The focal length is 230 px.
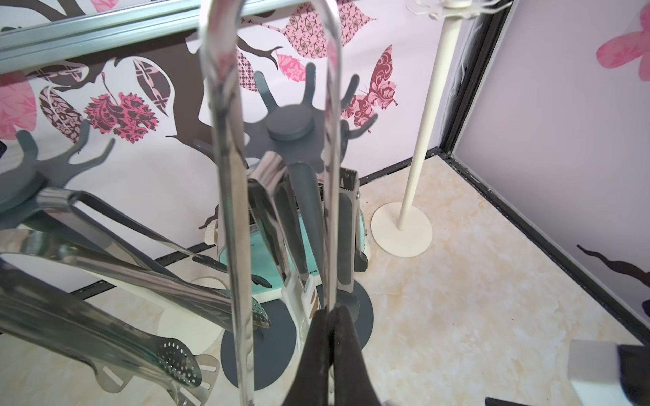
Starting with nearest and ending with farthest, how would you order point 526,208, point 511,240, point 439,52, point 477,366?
point 439,52 → point 477,366 → point 511,240 → point 526,208

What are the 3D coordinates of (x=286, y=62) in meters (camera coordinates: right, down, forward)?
(-0.072, -0.220, 0.402)

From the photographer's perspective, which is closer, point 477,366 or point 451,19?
point 451,19

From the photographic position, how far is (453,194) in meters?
0.58

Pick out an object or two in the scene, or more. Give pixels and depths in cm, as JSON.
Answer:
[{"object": "dark grey kitchen utensil rack", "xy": [288, 122], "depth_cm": 12.3}]

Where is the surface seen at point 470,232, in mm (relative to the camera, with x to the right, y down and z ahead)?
(324, 81, 512)

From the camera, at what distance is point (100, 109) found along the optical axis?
13.26 inches

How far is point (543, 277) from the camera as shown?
1.456ft

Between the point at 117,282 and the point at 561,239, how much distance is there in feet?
2.50

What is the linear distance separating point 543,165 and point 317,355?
25.83 inches

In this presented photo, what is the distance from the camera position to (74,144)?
0.35 meters

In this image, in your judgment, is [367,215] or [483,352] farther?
[367,215]

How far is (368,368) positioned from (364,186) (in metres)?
0.38

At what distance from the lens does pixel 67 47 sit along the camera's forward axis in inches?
10.14

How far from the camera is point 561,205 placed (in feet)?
1.61

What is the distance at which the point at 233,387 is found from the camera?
382mm

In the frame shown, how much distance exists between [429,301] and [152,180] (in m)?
0.58

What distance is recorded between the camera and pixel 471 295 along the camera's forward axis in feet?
1.43
